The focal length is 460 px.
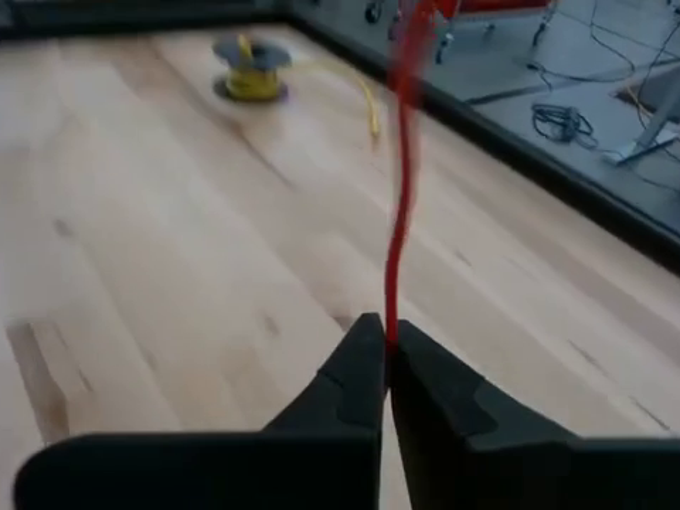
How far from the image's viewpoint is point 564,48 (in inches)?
134.51

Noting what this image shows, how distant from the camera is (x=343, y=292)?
0.825ft

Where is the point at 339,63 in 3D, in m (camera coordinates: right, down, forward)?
(-0.001, -0.209, 0.500)

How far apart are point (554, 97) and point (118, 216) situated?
2920 millimetres

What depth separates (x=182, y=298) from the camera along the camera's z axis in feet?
0.760

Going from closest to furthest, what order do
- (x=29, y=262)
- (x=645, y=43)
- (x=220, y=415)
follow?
(x=220, y=415) < (x=29, y=262) < (x=645, y=43)

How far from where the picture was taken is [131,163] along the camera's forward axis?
30.9 centimetres

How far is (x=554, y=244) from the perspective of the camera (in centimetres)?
31.4

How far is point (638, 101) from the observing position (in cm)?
279.6

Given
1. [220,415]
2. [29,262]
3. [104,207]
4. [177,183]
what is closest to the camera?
[220,415]

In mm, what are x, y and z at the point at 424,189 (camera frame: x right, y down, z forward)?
(62, -49, 340)

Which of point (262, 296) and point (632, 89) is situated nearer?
point (262, 296)

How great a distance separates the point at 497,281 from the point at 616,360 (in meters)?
0.075

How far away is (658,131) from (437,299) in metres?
2.645

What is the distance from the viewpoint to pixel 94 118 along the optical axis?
1.128 feet

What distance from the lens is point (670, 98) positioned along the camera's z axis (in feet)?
7.361

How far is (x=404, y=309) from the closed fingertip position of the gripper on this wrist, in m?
0.143

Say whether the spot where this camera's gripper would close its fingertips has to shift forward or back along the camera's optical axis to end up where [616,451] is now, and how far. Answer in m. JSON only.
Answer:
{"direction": "back", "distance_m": 0.074}

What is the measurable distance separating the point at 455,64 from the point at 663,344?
2.891 meters

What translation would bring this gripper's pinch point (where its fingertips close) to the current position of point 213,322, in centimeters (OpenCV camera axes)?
(-7.3, 1.4, 11.5)

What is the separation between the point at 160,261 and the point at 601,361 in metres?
0.242

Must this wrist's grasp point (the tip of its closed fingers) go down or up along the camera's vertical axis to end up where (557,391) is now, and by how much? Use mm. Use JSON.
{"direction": "down", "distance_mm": 48}

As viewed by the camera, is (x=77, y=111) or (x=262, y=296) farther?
(x=77, y=111)

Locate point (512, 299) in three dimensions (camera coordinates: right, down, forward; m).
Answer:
(0.101, 0.026, 0.268)

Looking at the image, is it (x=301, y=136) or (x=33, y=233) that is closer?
(x=33, y=233)

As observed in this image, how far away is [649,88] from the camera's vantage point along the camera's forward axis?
9.604 ft

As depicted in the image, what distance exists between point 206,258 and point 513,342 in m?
0.173
